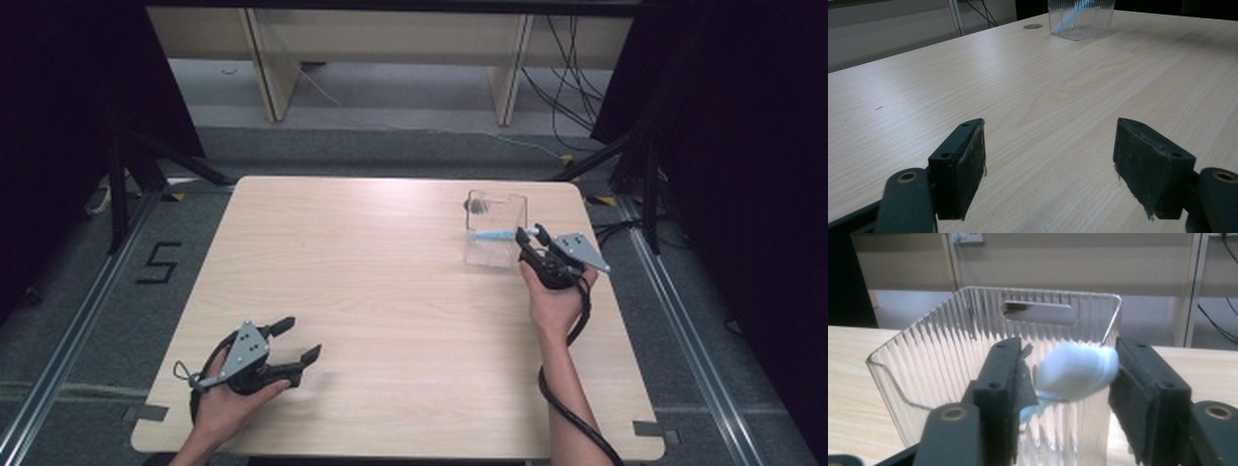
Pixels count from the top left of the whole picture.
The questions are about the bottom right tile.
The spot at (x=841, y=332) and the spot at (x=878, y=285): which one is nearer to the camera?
the spot at (x=841, y=332)

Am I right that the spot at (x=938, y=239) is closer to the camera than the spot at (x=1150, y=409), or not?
no

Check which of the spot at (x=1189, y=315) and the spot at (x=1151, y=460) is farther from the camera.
the spot at (x=1189, y=315)

